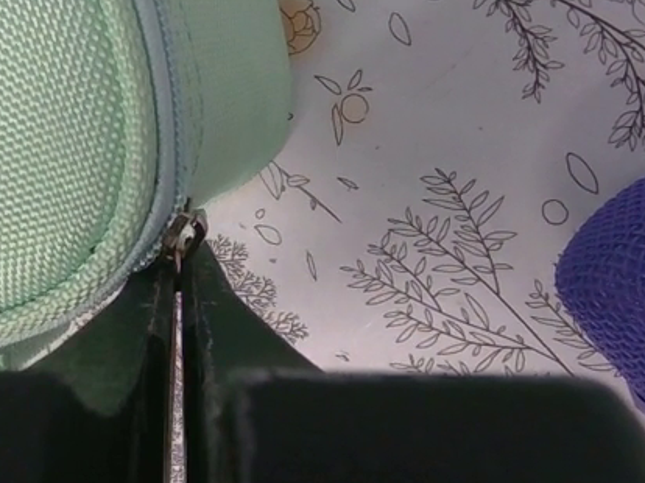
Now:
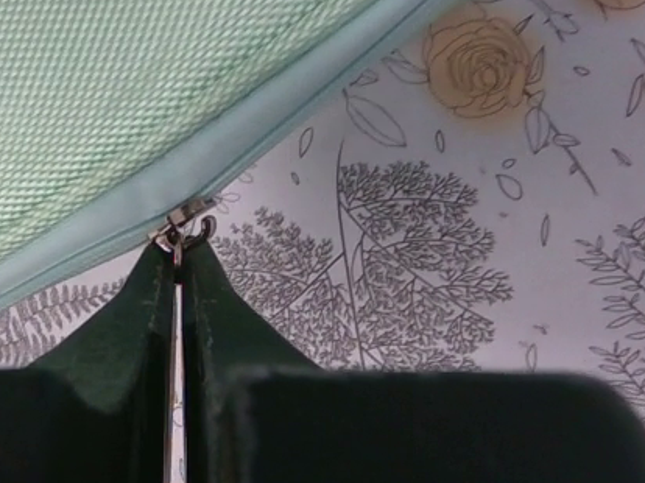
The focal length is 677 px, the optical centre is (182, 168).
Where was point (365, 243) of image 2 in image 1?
hidden
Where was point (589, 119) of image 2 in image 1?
[309, 156]
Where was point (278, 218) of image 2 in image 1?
hidden
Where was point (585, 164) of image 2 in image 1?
[320, 197]
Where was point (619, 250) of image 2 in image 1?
[378, 268]
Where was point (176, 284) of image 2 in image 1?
on the gripper
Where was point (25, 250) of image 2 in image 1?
out of view
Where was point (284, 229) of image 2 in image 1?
hidden
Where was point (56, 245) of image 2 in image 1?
out of view
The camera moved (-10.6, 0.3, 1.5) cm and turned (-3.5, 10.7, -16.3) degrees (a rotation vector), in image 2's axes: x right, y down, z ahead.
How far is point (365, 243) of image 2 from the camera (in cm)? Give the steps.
Match in image 1: hidden, so can't triangulate
Estimated depth ≈ 19.8 cm
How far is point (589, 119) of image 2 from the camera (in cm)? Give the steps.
Match in image 1: (309, 156)
Lens distortion: small
Without the rotation = (309, 156) rotated by (3.5, -10.7, 16.3) degrees = (187, 133)
Disparity in x = 187 - 589 = -402 px
Pixels from centre = 187 - 182 = 5 px
Depth = (focal length × move right - pixels from centre × move ahead) / disparity = (677 × (-10.6) - 5 × 1.5) / (-402) = (-7176.2 - 7.5) / (-402) = -7183.7 / (-402) = 17.9 cm
